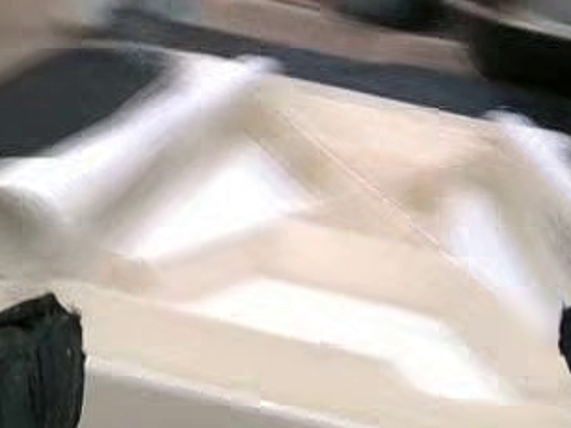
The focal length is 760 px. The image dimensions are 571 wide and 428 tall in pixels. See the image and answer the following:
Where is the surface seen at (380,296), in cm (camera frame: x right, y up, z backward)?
(5.2, -4.5, -41.1)

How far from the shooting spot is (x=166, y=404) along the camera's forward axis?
0.254 meters

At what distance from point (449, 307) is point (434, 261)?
0.038 meters

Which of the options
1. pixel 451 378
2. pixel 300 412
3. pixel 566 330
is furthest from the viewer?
pixel 451 378

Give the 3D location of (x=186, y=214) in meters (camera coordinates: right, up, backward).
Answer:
(-0.059, -0.001, -0.452)

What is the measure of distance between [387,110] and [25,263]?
45.5 centimetres

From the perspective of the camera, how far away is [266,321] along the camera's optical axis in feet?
1.223

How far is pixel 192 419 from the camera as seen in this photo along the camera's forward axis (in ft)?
0.834

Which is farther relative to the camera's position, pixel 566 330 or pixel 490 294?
pixel 490 294

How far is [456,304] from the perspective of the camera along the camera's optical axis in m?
0.407

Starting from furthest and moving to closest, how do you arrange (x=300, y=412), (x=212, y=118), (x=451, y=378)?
(x=212, y=118) > (x=451, y=378) > (x=300, y=412)

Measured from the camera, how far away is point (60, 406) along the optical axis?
0.309ft

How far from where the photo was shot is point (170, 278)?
0.367 meters

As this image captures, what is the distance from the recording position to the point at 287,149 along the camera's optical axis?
1.946ft

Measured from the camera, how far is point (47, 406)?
0.292 ft

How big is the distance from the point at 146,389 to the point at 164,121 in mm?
231

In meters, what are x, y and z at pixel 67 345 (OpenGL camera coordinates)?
(-0.028, -0.017, -0.097)

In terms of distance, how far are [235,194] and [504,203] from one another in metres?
0.211

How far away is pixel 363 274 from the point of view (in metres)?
0.420

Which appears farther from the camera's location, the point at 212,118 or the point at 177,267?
the point at 212,118

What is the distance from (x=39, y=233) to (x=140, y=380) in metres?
0.078

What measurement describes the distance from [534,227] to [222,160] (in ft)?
0.735

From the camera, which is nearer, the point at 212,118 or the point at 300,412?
the point at 300,412
